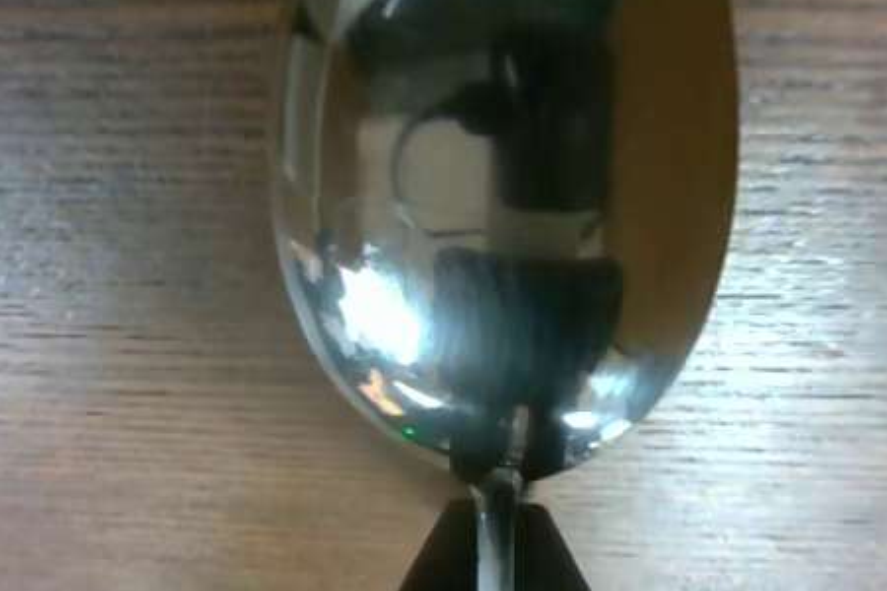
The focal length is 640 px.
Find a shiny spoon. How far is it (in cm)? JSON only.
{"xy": [503, 138], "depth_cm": 6.1}
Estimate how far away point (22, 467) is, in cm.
10.2
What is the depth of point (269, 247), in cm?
7.5
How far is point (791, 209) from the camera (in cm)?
6.8
